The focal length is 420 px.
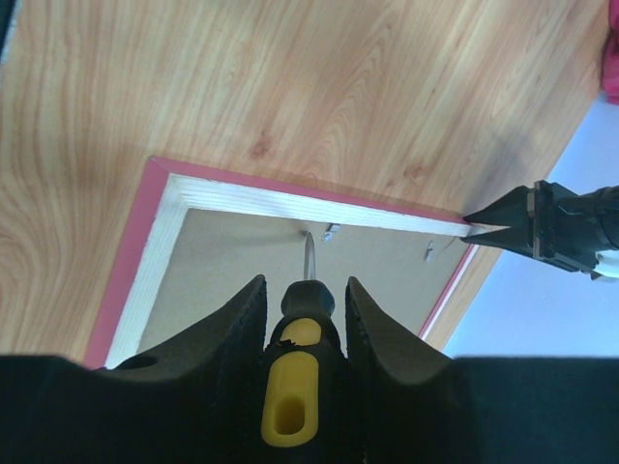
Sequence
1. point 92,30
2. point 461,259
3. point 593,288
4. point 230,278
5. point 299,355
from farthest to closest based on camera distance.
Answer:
point 593,288 > point 461,259 > point 230,278 > point 92,30 > point 299,355

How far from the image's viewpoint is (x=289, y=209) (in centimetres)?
24.2

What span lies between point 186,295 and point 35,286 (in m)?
0.073

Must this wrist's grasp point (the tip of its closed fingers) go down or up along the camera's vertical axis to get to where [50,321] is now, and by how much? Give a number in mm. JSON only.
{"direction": "down", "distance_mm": 21}

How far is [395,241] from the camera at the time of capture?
0.369 meters

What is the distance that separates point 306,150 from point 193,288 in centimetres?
10.2

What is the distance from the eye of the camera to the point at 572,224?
37.9cm

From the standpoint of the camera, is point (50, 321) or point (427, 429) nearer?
point (427, 429)

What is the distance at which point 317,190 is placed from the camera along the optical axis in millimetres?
268

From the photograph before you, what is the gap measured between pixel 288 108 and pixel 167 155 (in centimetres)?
7.0

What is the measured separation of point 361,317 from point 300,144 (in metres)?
0.158

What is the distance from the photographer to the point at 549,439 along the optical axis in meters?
0.030

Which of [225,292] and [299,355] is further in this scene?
[225,292]

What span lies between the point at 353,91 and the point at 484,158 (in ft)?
0.806

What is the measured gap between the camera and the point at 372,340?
8.6cm

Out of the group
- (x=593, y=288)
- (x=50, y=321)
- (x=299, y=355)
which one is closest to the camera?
(x=299, y=355)

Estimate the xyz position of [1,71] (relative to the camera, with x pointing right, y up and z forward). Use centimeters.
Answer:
(-9.8, 5.1, 13.4)

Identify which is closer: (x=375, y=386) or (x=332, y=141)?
(x=375, y=386)

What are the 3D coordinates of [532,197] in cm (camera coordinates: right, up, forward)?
(22.1, 3.4, 40.4)

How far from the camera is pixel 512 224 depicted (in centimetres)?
43.4

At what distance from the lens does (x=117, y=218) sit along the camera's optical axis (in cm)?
18.7

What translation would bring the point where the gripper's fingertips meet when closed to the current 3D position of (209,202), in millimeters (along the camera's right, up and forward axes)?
(-45, 32, 45)

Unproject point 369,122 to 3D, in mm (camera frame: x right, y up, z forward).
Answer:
(40, 73, 275)

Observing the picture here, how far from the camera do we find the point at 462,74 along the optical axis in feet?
1.070

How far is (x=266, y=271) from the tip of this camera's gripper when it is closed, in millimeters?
119

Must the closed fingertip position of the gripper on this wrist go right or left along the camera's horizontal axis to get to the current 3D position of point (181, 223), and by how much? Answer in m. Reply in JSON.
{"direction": "left", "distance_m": 0.057}

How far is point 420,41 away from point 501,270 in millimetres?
554
